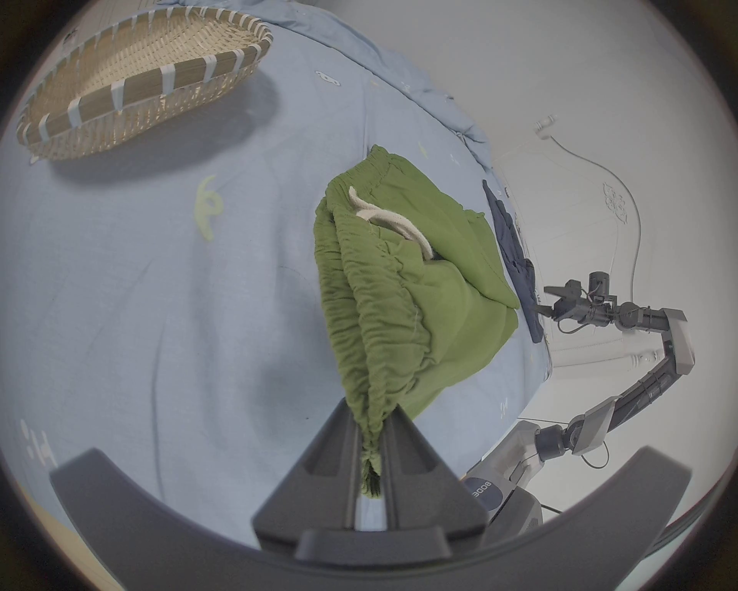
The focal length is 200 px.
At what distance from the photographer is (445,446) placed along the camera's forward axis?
0.194 meters

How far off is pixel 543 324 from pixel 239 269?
1.083m

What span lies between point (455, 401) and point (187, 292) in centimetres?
28.8

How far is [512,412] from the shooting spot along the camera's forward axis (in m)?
0.349

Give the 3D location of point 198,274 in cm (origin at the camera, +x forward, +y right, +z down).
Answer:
(10.0, -10.8, -1.3)

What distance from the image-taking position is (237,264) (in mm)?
117

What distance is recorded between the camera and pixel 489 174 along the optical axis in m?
0.815

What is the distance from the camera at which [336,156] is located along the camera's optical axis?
0.645 feet

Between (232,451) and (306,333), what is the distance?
94 mm

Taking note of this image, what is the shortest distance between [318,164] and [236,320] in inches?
6.62

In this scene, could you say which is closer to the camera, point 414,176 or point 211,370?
point 211,370

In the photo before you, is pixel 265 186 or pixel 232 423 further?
pixel 265 186

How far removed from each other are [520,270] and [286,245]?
667 mm

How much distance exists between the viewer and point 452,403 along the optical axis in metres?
0.217

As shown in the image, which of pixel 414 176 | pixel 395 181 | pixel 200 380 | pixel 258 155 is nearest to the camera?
pixel 200 380

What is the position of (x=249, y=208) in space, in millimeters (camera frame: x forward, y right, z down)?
(129, -91, -66)

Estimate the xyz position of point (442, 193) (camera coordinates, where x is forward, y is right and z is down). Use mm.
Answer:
(274, 111, -155)

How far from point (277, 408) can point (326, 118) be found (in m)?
0.319

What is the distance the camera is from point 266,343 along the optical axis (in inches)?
4.67

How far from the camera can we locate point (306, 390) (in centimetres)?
12.6

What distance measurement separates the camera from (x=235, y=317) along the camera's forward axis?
11.0cm

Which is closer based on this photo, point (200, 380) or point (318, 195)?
point (200, 380)

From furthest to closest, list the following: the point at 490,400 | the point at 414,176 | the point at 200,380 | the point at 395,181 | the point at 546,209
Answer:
the point at 546,209 > the point at 490,400 > the point at 414,176 > the point at 395,181 > the point at 200,380
